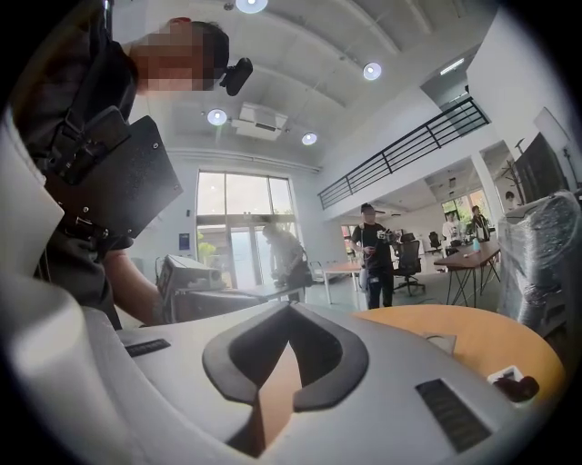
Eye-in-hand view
**How far apart are the point at x=319, y=122 and the point at x=321, y=205 in real space, point to point, in feet? Format: JSON**
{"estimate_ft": 14}

**I want to know how far the point at x=319, y=122 is from the camera. I need it in feet. Format: JSON**
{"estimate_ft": 18}

**Camera-to-point at x=346, y=252 range, in feet? Format: JSON**
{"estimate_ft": 25}

